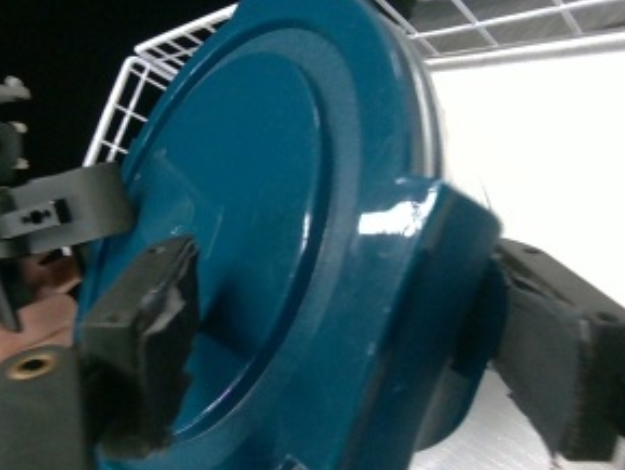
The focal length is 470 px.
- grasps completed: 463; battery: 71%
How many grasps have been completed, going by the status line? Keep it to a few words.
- 463 grasps
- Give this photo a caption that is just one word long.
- Gripping
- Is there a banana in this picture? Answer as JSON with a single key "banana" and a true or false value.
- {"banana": false}
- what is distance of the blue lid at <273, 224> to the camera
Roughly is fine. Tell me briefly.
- The camera is separated from the blue lid at <273, 224> by 11 cm.
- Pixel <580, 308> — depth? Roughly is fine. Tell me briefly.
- Pixel <580, 308> sits 7 cm from the camera.
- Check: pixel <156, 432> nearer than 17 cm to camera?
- yes
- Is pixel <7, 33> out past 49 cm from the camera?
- yes
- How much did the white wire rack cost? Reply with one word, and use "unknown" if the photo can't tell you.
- Unknown
